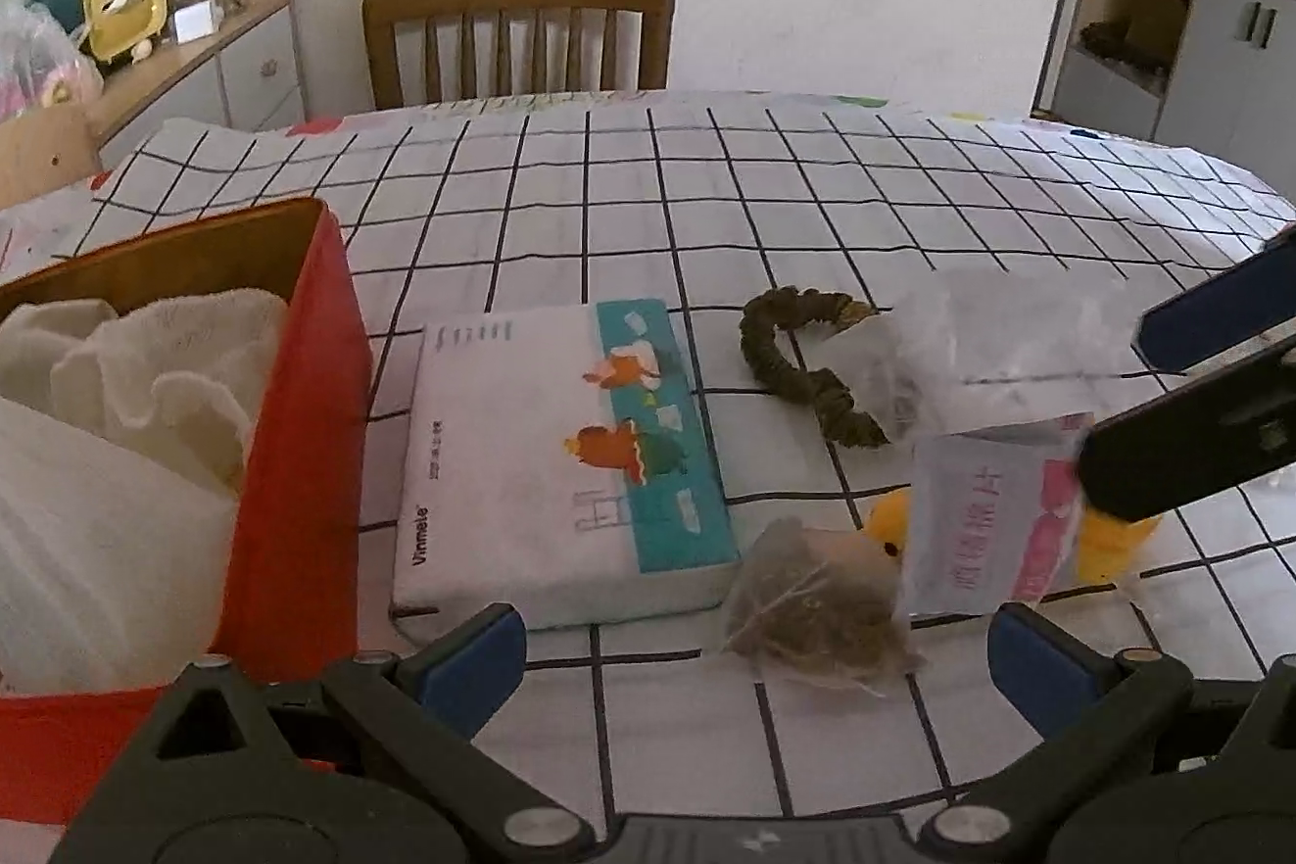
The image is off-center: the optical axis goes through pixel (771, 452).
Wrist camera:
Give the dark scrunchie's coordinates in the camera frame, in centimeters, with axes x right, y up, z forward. (1.7, 2.3, 25.8)
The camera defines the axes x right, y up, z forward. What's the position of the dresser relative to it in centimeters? (-61.0, 41.4, 58.0)
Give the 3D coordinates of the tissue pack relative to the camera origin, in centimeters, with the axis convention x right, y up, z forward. (-4.8, -0.9, 18.5)
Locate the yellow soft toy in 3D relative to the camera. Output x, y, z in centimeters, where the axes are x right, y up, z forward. (3.4, -2.3, 18.4)
